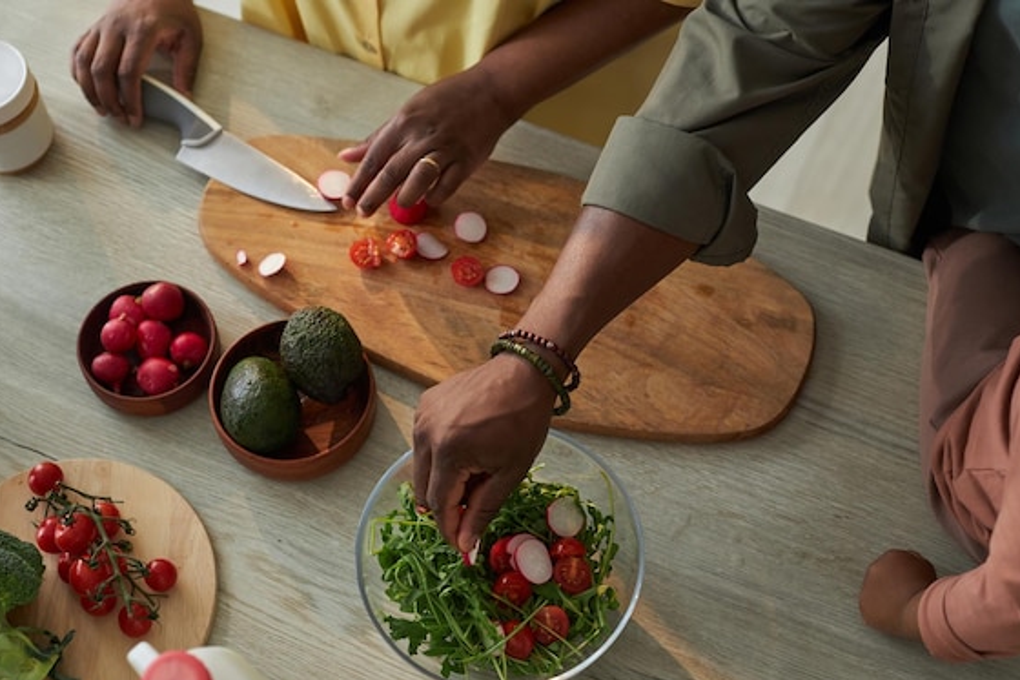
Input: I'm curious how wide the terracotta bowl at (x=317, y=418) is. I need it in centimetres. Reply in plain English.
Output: Close to 15 centimetres.
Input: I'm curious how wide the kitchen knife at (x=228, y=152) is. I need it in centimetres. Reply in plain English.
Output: Close to 5 centimetres.
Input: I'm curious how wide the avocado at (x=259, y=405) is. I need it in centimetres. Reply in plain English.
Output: Close to 7 centimetres.
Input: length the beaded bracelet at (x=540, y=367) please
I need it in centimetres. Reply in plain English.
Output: I make the beaded bracelet at (x=540, y=367) about 8 centimetres.
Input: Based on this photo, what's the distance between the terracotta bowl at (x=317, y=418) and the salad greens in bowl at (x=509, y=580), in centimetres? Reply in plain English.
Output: Roughly 25 centimetres.
